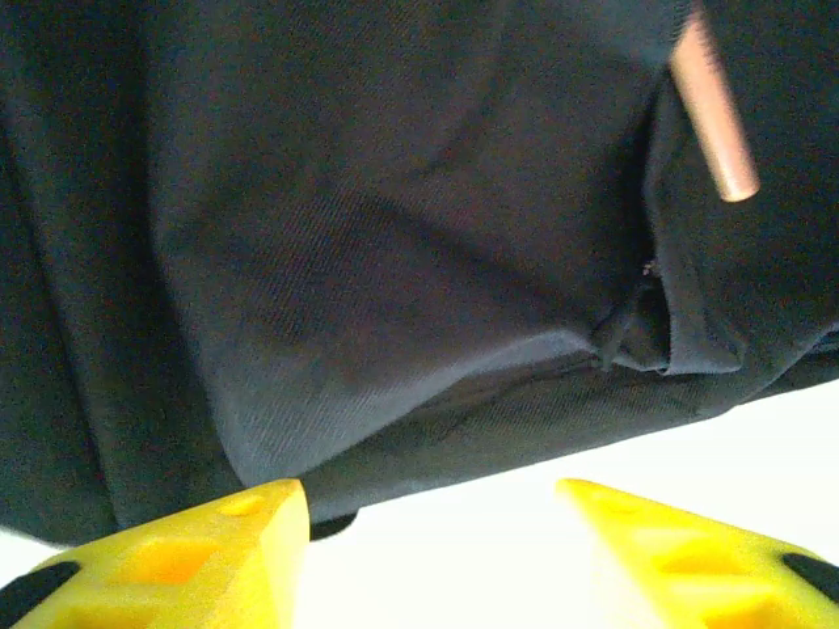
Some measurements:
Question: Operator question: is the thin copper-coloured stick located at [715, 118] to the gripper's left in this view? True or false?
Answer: False.

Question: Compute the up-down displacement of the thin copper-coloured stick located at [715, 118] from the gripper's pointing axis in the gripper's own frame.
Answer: 5.8 cm up.

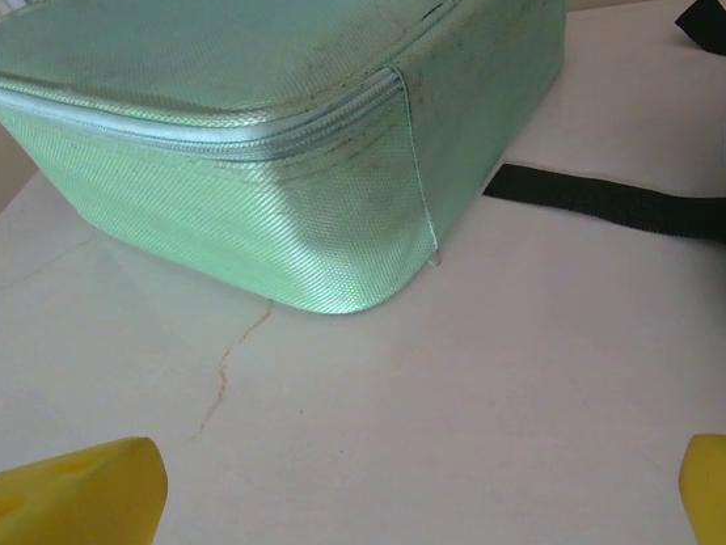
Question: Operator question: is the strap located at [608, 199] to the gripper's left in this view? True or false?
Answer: False.

